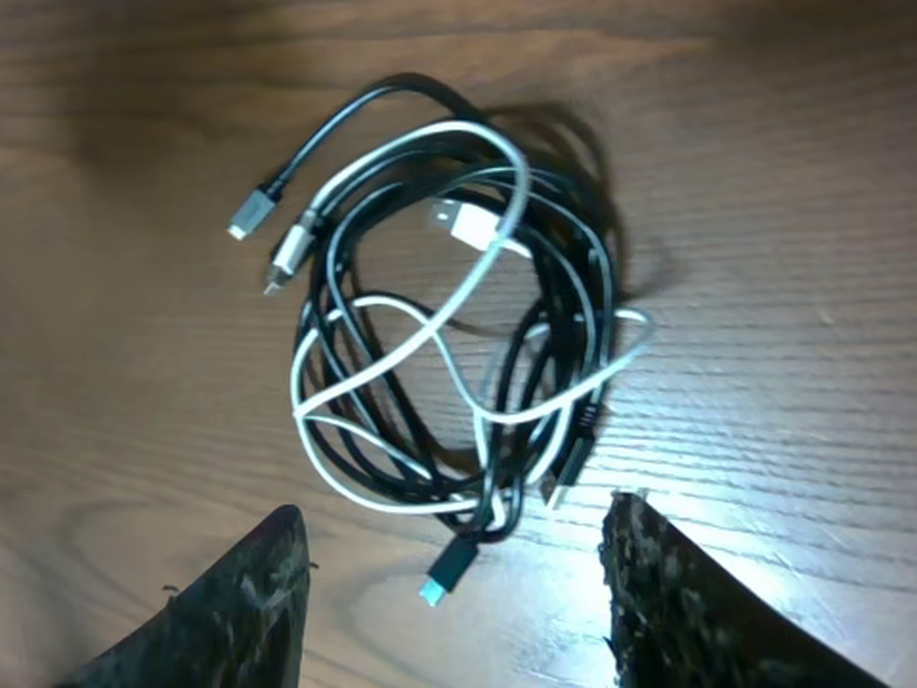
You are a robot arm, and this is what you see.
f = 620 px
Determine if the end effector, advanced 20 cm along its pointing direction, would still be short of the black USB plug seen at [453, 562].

No

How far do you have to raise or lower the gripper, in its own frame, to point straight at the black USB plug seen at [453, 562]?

Down 10.3 cm

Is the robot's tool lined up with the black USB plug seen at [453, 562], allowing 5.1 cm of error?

No

